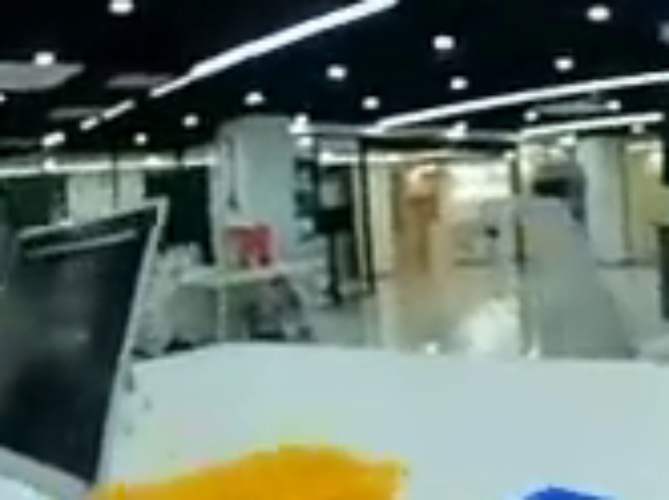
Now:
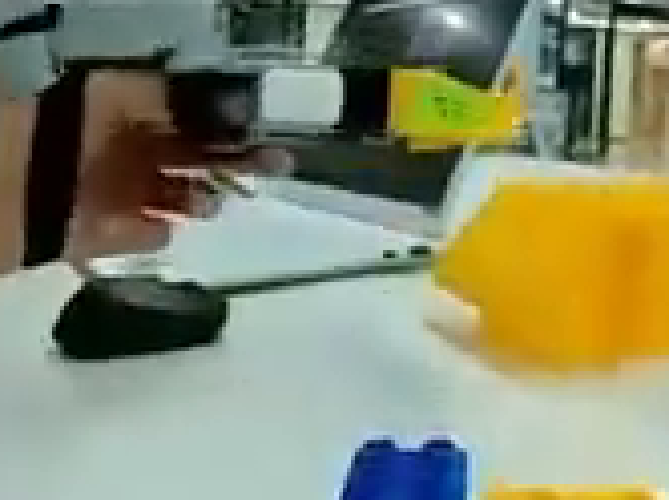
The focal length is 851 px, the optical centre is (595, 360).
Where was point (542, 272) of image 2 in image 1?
out of view
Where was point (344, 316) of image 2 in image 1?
out of view
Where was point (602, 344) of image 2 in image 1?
out of view
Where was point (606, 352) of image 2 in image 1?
out of view
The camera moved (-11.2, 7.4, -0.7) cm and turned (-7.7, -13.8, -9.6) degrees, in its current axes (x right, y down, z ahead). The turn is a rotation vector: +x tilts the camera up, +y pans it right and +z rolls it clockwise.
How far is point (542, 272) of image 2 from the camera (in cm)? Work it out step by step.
Match in image 1: out of view, so can't triangulate
Depth ≈ 41.7 cm
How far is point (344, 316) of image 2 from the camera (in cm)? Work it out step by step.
Match in image 1: out of view, so can't triangulate
Depth ≈ 49.2 cm
